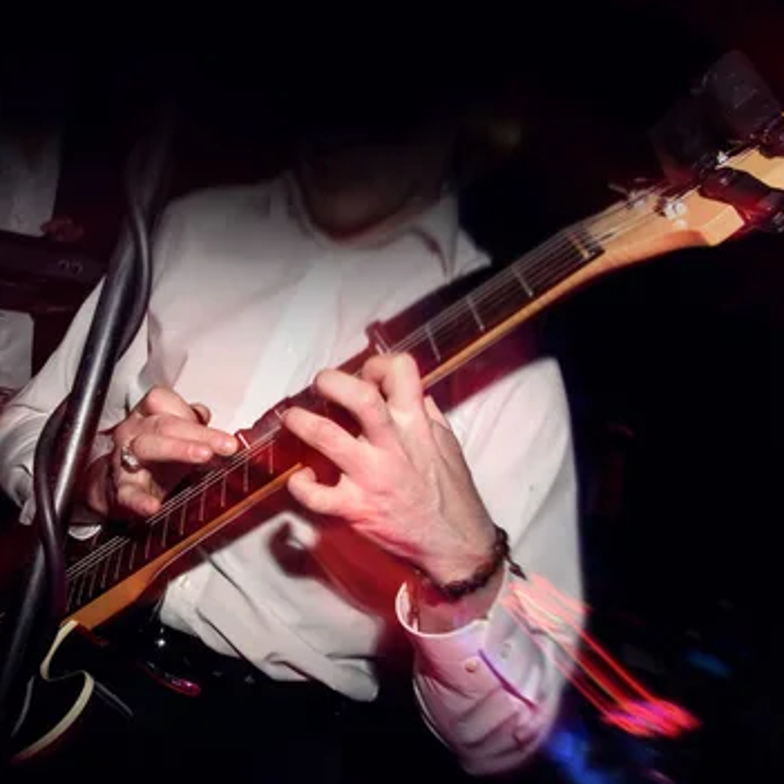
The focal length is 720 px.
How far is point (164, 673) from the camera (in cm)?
59.3
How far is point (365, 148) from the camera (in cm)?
61.8
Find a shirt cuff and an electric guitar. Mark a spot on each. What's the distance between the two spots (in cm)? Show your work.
Shirt cuff: pixel (481, 648), depth: about 49.7 cm
Electric guitar: pixel (441, 356), depth: about 47.3 cm
Gap across the image: about 20.1 cm
Depth gap = 49.7 - 47.3 = 2.4 cm
Total distance = sqrt(gap across the image^2 + depth gap^2) = sqrt(20.1^2 + 2.4^2) = 20.2 cm
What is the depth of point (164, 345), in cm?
66.4
